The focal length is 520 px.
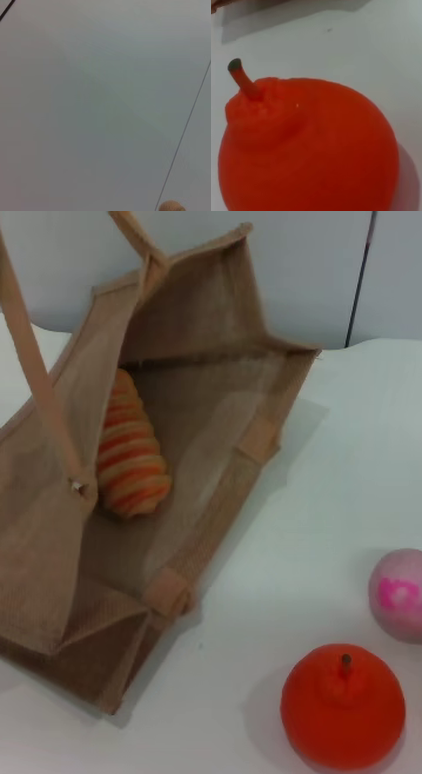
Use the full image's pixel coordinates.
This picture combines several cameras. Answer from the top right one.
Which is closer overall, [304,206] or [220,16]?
[304,206]

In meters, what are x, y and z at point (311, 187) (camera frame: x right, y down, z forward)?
(-0.002, 0.032, 0.205)

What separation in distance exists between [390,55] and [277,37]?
0.079 metres

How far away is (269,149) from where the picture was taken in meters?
0.204

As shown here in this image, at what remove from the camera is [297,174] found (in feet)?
0.671

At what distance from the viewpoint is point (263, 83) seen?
212mm

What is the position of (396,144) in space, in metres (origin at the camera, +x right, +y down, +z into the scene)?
(0.036, 0.018, 0.235)

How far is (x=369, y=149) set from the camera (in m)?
0.215

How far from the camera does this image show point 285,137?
0.666ft

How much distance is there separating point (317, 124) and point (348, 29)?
11.1 centimetres

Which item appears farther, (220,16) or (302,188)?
(220,16)

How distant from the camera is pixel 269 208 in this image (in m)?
0.209

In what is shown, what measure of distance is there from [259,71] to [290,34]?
3.0 cm

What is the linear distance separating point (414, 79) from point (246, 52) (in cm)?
11.7

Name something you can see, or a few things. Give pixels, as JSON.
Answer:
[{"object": "stem", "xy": [247, 83]}]

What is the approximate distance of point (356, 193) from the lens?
8.30 inches

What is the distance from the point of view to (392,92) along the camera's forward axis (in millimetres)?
273
